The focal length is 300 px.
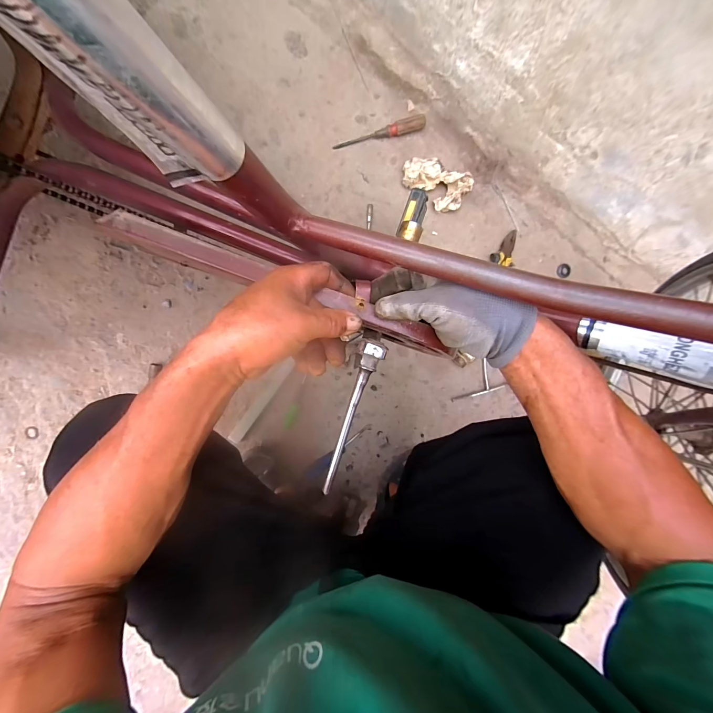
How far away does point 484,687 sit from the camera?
0.666 ft

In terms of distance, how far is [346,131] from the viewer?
66.0 cm

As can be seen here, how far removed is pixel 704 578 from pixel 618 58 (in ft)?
2.956

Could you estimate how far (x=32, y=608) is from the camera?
0.213 meters

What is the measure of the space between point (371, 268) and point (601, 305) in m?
0.207

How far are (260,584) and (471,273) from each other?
1.360 ft

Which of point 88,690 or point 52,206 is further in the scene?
point 52,206

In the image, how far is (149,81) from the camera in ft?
0.423

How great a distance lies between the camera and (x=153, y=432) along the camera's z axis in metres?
0.230

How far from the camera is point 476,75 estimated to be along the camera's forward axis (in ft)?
2.096

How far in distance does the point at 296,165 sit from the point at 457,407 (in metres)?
0.662

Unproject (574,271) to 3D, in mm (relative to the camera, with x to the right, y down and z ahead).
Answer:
(533, -207, 738)

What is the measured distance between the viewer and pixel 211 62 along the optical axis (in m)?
0.623

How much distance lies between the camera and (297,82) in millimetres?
640

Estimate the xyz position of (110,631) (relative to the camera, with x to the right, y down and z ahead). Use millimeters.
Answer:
(-191, 214, 234)

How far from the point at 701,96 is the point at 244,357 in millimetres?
1046

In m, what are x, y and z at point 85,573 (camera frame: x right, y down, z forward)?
(-0.205, 0.165, 0.229)

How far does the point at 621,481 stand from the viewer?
0.787 feet

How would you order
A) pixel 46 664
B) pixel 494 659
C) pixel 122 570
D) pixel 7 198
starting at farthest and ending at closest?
pixel 7 198 > pixel 122 570 > pixel 494 659 > pixel 46 664

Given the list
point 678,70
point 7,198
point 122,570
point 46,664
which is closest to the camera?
point 46,664

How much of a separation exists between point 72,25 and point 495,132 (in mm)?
805

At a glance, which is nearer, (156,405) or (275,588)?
(156,405)
